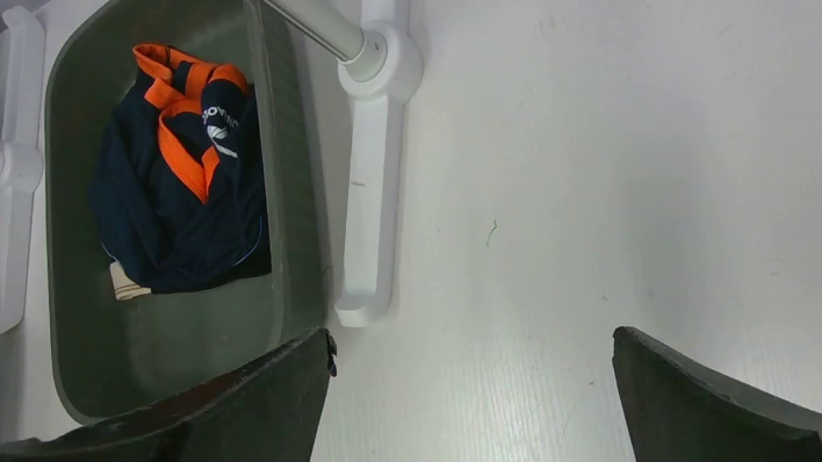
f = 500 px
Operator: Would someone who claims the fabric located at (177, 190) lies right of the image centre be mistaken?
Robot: yes
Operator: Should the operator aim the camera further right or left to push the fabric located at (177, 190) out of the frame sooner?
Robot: right
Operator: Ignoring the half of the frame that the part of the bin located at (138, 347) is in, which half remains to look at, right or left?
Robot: right
